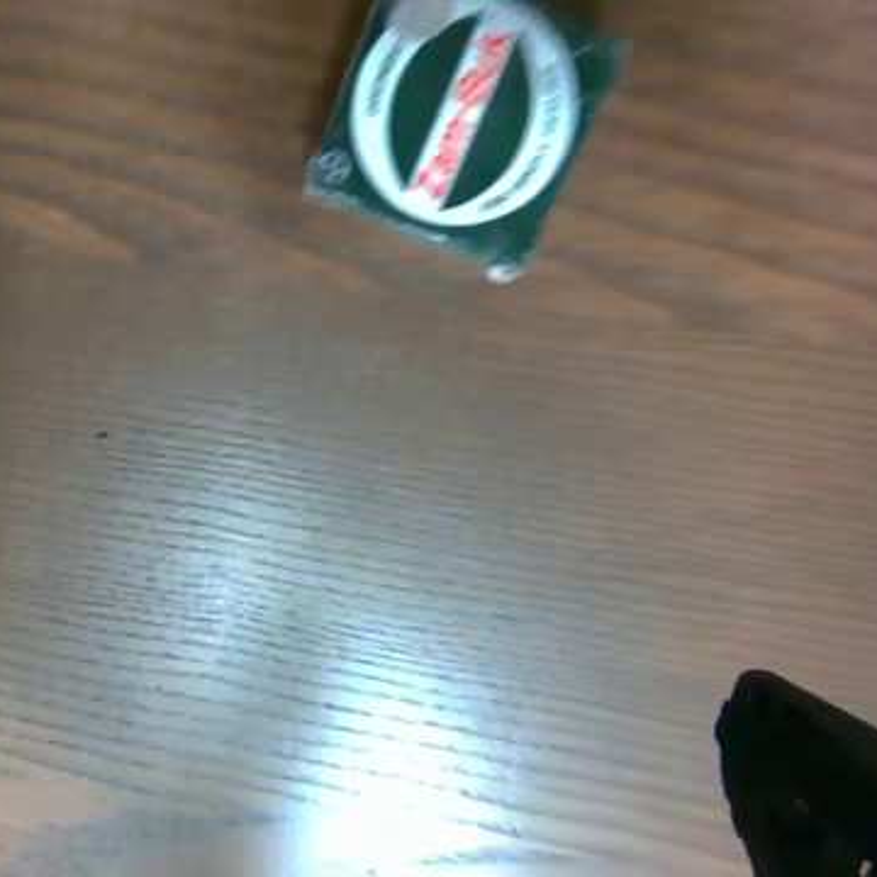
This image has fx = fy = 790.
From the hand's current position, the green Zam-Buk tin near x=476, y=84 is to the right.
